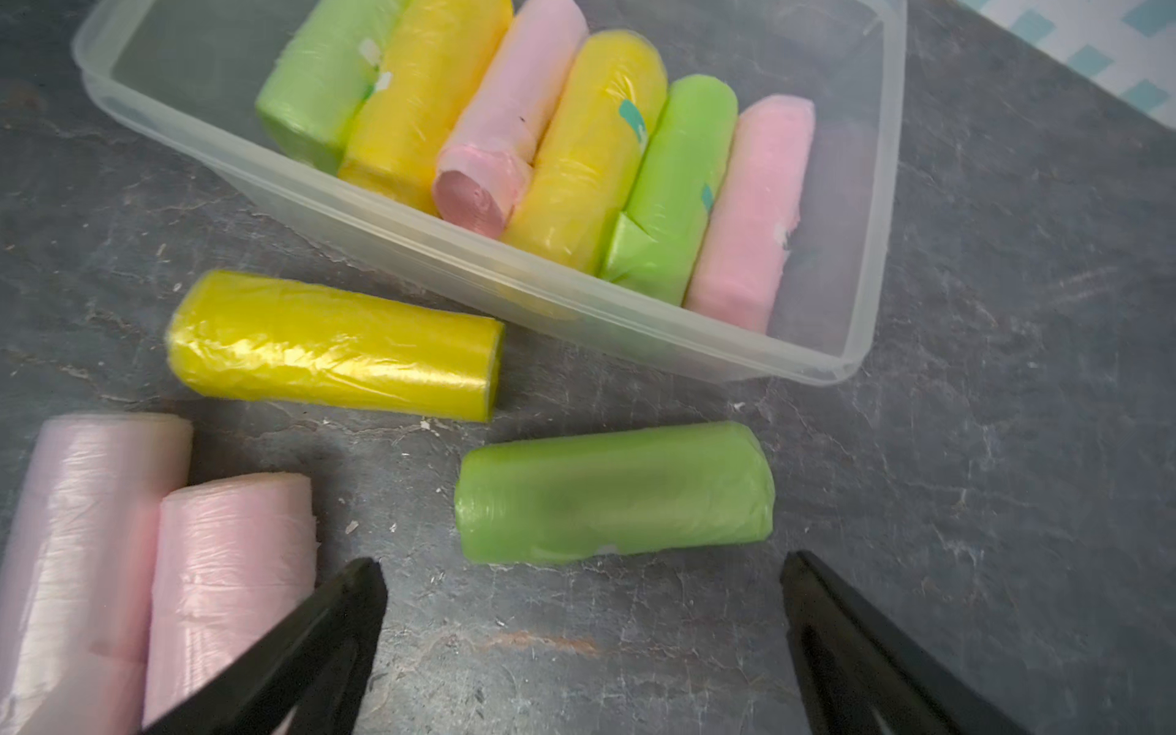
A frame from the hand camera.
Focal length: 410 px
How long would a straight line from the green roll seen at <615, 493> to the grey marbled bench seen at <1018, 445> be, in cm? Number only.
28.5

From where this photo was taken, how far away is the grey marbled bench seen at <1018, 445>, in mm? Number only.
268

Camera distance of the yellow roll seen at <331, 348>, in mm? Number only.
173

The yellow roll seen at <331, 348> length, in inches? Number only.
5.2

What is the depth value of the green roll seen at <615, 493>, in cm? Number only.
18.1

